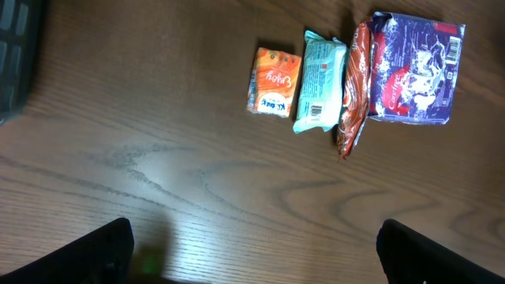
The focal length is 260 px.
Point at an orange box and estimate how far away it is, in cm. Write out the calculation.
Position in the image: (276, 69)
Opposite edges: (266, 113), (279, 51)
Apparent size = √((279 − 266)² + (113 − 51)²) = 63 px
Real size ≈ 7.4 cm
Depth = focal length × real size / apparent size = 260 × 7.4 / 63 = 30.5 cm
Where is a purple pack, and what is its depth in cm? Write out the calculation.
Position in the image: (416, 50)
Opposite edges: (401, 121), (418, 18)
Apparent size = √((418 − 401)² + (121 − 18)²) = 104 px
Real size ≈ 12.5 cm
Depth = focal length × real size / apparent size = 260 × 12.5 / 104 = 31.2 cm
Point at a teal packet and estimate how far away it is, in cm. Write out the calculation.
Position in the image: (321, 94)
Opposite edges: (316, 126), (326, 40)
Apparent size = √((326 − 316)² + (126 − 40)²) = 87 px
Real size ≈ 10.4 cm
Depth = focal length × real size / apparent size = 260 × 10.4 / 87 = 31.1 cm
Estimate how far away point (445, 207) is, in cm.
43.2
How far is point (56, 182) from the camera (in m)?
0.297
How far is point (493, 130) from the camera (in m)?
0.428
